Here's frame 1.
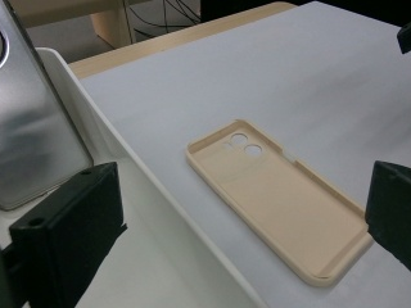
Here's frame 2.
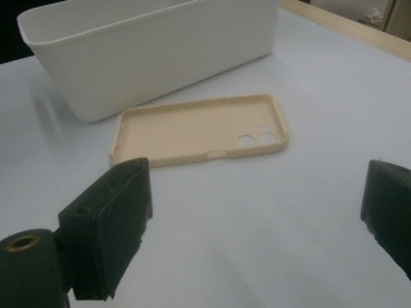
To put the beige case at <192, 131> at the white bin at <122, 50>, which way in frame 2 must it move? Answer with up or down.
Up.
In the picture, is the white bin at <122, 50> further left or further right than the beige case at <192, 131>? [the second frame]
Left.
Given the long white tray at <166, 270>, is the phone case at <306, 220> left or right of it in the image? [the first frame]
Right.
